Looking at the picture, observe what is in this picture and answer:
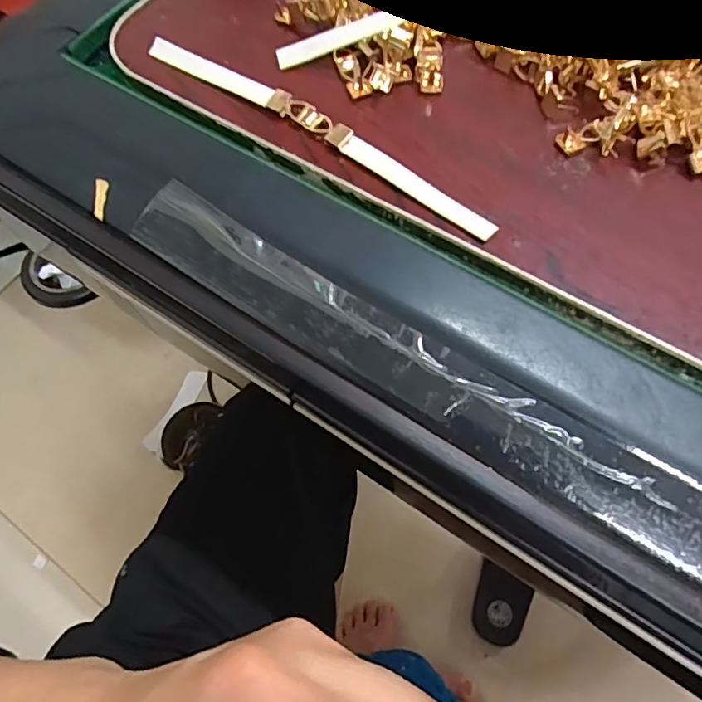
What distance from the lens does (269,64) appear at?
11.31 inches

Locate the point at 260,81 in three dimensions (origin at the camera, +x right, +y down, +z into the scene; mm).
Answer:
(-47, -140, 278)

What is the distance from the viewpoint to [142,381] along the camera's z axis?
1031 mm

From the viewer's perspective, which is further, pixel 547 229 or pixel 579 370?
pixel 547 229

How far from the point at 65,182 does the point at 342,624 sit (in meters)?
0.782

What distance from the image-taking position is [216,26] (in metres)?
0.309

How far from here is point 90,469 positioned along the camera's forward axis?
1003 mm

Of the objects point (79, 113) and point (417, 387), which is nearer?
point (417, 387)

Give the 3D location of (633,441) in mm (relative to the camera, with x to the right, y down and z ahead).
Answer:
(105, 34, 198)

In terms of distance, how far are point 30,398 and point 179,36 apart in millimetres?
985

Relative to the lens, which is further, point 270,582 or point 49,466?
point 49,466

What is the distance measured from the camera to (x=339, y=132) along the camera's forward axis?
0.262 m

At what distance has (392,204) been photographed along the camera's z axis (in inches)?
9.79

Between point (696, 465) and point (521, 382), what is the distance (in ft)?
0.221

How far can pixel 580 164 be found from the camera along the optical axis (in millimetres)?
252

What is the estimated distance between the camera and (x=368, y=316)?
22.6 centimetres

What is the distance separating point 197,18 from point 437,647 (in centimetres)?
89.3

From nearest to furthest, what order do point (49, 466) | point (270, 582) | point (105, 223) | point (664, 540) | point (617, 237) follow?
point (664, 540), point (617, 237), point (105, 223), point (270, 582), point (49, 466)

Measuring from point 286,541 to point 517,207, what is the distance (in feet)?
1.190

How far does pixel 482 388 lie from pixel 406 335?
0.038m

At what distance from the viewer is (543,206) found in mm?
244

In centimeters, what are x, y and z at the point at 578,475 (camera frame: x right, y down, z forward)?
(8.5, 4.6, 19.8)

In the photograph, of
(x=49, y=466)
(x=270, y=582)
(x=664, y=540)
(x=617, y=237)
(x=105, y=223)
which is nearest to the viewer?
(x=664, y=540)
